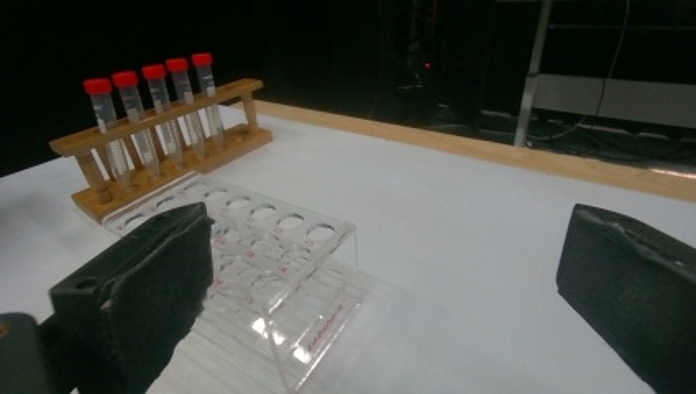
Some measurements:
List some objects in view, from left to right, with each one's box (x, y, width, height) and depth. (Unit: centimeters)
wooden test tube rack: [49, 79, 223, 144], 36.8 cm
red-capped test tube: [84, 79, 46, 110], 33.4 cm
clear acrylic tube rack: [103, 172, 258, 220], 18.6 cm
red-capped test tube: [112, 71, 47, 108], 35.3 cm
red-capped test tube: [141, 64, 41, 105], 37.3 cm
red-capped test tube: [166, 57, 39, 102], 39.3 cm
red-capped test tube: [192, 53, 31, 95], 41.1 cm

